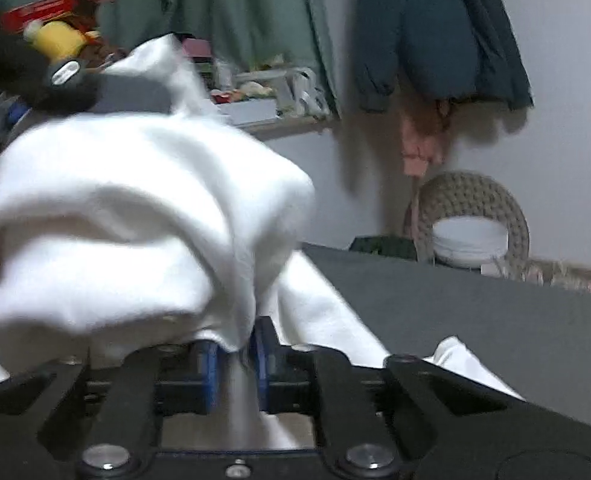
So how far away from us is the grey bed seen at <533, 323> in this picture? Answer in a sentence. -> The distance from the camera to the grey bed seen at <533, 323> is 39.6 centimeters.
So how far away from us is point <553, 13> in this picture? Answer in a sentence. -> The distance from the camera to point <553, 13> is 114.0 centimeters.
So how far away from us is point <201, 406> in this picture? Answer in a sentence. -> The distance from the camera to point <201, 406> is 8.9 centimeters.
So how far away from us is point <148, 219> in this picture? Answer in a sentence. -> The distance from the camera to point <148, 219> is 11.1 centimeters.
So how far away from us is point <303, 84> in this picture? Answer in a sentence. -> The distance from the camera to point <303, 84> is 122.7 centimeters.
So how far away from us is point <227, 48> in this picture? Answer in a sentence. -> The distance from the camera to point <227, 48> is 136.5 centimeters.
